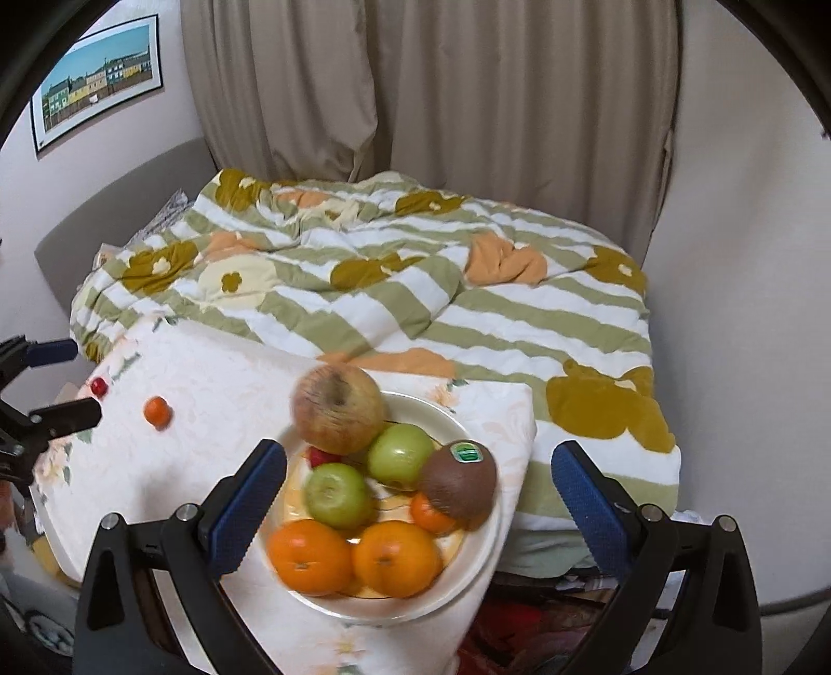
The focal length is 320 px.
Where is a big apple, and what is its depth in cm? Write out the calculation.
Location: (339, 409)
Edges: (320, 365), (355, 453)
Size in the image = √((355 - 320)² + (453 - 365)²) = 95 px
True size ≈ 7.1 cm
Distance from the camera = focal length · true size / size in the image = 320 · 7.1 / 95 = 23.9 cm
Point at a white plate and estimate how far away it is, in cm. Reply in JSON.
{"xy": [470, 577], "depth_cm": 17.8}
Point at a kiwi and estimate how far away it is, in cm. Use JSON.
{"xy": [458, 486], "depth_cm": 19.0}
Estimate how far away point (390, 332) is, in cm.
61.1
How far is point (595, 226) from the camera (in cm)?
110.2
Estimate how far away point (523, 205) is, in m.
1.146
